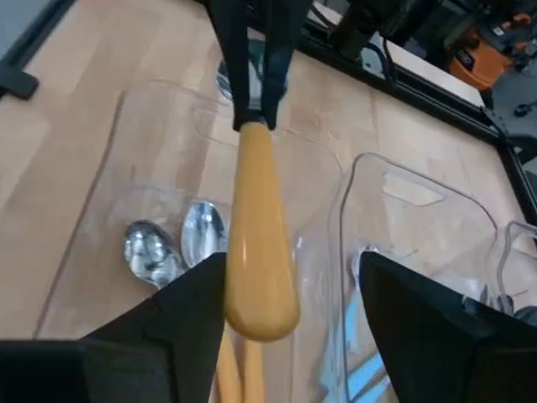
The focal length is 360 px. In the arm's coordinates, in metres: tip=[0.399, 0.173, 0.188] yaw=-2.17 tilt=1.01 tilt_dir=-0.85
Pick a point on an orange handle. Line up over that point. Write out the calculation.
Orange handle: pixel (262, 300)
Spot straight below the gripper: (174, 372)
Offset right in the picture ≈ -0.015 m, ignoring height (the point only appears right of the landing spot because of the viewpoint)
Offset up in the picture ≈ -0.016 m, ignoring height (the point only appears above the landing spot because of the viewpoint)
Picture right, in the arm's axes = (cos(yaw), sin(yaw)) = (cos(-2.17), sin(-2.17)) = (-0.564, -0.826)
Picture up, in the arm's axes = (-sin(yaw), cos(yaw)) = (0.826, -0.564)
Move = offset right * picture right + offset up * picture up = -0.015 * (-0.564, -0.826) + (-0.016) * (0.826, -0.564) = (-0.005, 0.021) m
Goal = tip + move = (0.399, 0.173) + (-0.005, 0.021) = (0.394, 0.194) m
Length of the move = sqrt((-0.005)^2 + 0.021^2) = 0.022 m
Lined up before moving (within 0.02 m)? 0.022 >= 0.02, so no
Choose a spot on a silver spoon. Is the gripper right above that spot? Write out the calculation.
Silver spoon: pixel (152, 258)
Spot straight below the gripper: (174, 372)
Offset right in the picture ≈ -0.030 m
Offset up in the picture ≈ 0.079 m
Picture right, in the arm's axes = (cos(yaw), sin(yaw)) = (cos(-2.17), sin(-2.17)) = (-0.564, -0.826)
Picture up, in the arm's axes = (-sin(yaw), cos(yaw)) = (0.826, -0.564)
Move = offset right * picture right + offset up * picture up = -0.030 * (-0.564, -0.826) + 0.079 * (0.826, -0.564) = (0.082, -0.020) m
Goal = tip + move = (0.399, 0.173) + (0.082, -0.020) = (0.481, 0.153) m
Length of the move = sqrt(0.082^2 + (-0.020)^2) = 0.084 m
Lined up (within 0.02 m)? 0.084 >= 0.02, so no
